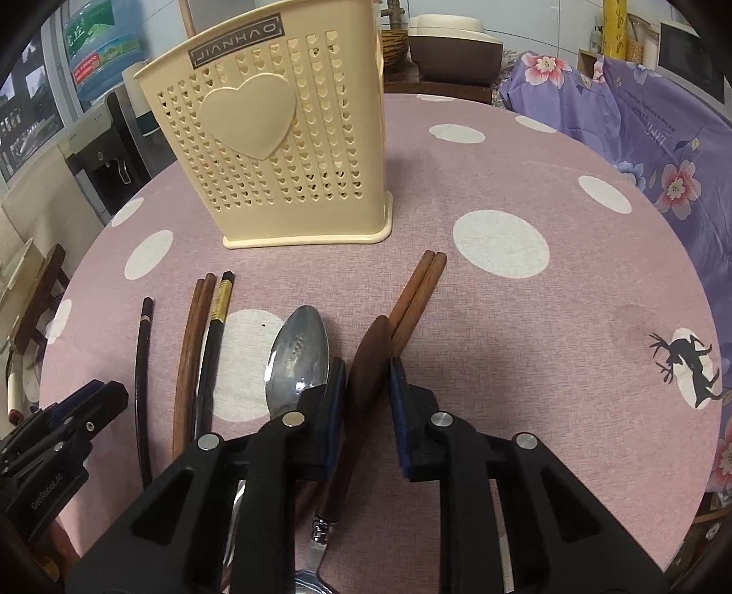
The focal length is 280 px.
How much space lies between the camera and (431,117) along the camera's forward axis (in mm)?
338

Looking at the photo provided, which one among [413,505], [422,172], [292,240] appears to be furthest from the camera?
[422,172]

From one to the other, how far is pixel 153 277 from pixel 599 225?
1.301 ft

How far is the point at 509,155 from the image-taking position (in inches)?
10.00

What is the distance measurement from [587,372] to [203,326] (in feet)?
0.75

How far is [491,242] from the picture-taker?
17.6 cm

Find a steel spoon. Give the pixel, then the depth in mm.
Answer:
[298, 352], 121 mm

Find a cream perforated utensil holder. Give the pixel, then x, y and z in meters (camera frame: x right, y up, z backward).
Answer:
(274, 151), at (-0.050, 0.079, -0.134)

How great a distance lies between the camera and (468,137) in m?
0.29

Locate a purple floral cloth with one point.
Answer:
(663, 114)

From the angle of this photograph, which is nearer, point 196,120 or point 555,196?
point 196,120

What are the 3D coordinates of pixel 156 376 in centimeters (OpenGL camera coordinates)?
(-13.6, -5.3, -13.9)

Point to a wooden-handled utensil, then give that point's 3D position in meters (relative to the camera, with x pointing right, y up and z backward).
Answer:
[370,357], at (0.002, -0.025, -0.114)

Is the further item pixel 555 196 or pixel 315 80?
pixel 555 196

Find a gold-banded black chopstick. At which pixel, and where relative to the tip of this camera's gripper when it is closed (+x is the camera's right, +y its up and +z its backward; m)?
(214, 329), offset (-0.092, 0.016, -0.022)

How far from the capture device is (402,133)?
0.989 feet

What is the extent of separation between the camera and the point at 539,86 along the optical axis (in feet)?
1.41

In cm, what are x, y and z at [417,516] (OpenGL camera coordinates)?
(2.1, -9.2, -8.9)

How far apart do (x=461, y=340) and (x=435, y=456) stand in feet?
0.27

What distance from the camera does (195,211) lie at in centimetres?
25.2

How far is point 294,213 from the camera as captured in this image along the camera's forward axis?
0.570 feet

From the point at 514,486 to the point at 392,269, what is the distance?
0.14 metres
